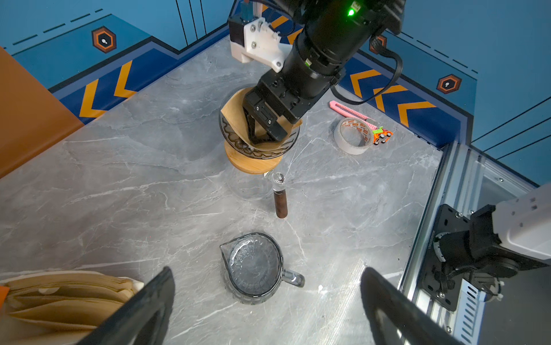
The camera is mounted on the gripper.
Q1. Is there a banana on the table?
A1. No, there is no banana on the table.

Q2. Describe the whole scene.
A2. A black robot gripper reaches into a basket lined with brown paper on a grey marbled surface. A grey spouted cup sits nearby, and a stack of folded brown paper lies at the lower left. Blue panels with yellow chevrons line the back, and another robot arm is visible on the right.

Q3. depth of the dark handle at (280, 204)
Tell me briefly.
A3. Around 33.9 centimetres.

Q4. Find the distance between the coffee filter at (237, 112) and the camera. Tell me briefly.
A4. Maybe 26.7 centimetres.

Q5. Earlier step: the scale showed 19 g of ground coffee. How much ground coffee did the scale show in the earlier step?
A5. 19 g

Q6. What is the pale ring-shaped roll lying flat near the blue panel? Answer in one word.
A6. Tape

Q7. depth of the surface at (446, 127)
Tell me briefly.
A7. About 54.0 centimetres.

